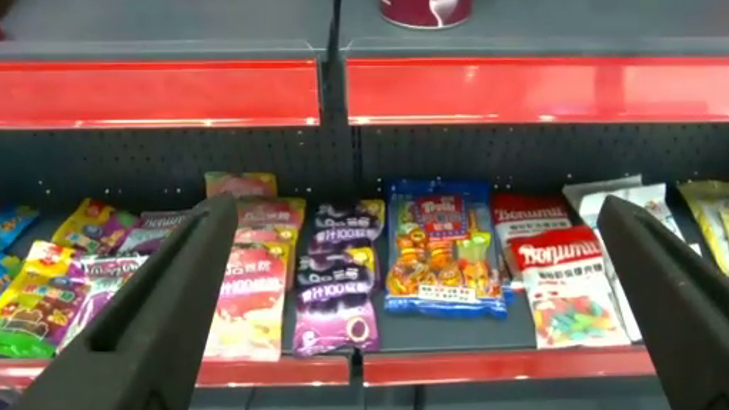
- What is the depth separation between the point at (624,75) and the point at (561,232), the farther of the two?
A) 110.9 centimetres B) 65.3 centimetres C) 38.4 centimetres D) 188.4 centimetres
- C)
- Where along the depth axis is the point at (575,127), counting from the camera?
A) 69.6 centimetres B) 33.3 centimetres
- A)
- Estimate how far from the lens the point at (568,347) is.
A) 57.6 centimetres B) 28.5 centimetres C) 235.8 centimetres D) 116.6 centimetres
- A)
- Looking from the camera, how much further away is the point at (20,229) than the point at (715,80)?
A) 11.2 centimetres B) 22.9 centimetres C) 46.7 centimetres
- C)
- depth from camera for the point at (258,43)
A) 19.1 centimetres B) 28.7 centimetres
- B)
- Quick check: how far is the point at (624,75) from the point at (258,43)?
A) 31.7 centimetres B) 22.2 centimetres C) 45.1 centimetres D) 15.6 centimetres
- B)
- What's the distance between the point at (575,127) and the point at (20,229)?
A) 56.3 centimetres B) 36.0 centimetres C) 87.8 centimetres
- C)
